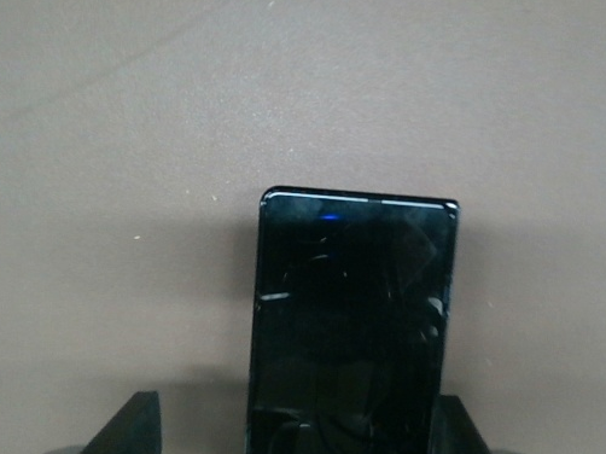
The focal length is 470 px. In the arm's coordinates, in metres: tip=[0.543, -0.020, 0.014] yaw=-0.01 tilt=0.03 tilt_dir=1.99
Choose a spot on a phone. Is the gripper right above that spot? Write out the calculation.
Phone: pixel (355, 265)
Going straight down, the gripper lands at: (301, 406)
Error right in the image ≈ 0.018 m
Error up in the image ≈ 0.050 m
Image right, in the arm's axes = (cos(yaw), sin(yaw)) = (cos(-0.01), sin(-0.01)) = (1.000, -0.010)
Image up, in the arm's axes = (-sin(yaw), cos(yaw)) = (0.010, 1.000)
Move = error right × image right + error up × image up = 0.018 × (1.000, -0.010) + 0.050 × (0.010, 1.000) = (0.018, 0.050) m
New position = tip + move = (0.543, -0.020) + (0.018, 0.050) = (0.561, 0.030) m
Length of the move = √(0.018² + 0.050²) = 0.053 m
Lined up (within 0.02 m)? 0.053 ≥ 0.02, so no
